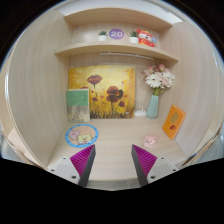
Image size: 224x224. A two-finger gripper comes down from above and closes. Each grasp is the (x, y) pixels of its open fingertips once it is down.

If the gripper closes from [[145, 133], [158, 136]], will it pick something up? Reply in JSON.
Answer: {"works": false, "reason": "misses"}

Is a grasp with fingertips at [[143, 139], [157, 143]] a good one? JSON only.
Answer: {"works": true}

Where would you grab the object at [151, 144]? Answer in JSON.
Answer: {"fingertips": [[144, 138], [155, 145]]}

